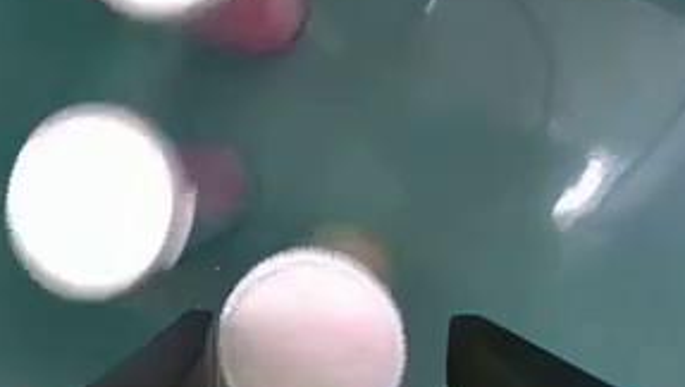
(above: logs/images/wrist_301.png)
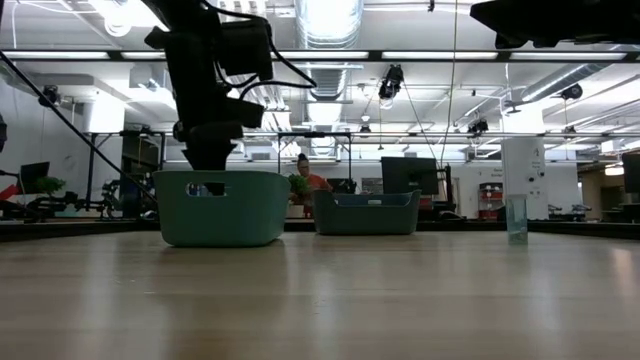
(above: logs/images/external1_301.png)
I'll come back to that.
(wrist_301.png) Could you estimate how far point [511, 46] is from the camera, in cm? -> About 16.3 cm.
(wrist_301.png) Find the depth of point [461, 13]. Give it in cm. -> About 16.4 cm.
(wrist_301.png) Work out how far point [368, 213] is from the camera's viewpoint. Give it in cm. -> About 16.8 cm.
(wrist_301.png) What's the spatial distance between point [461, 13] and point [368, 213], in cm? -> About 4.6 cm.
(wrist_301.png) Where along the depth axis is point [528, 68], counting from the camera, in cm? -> About 16.3 cm.
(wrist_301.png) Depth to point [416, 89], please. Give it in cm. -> About 16.5 cm.
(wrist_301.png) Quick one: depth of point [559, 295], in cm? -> About 16.6 cm.
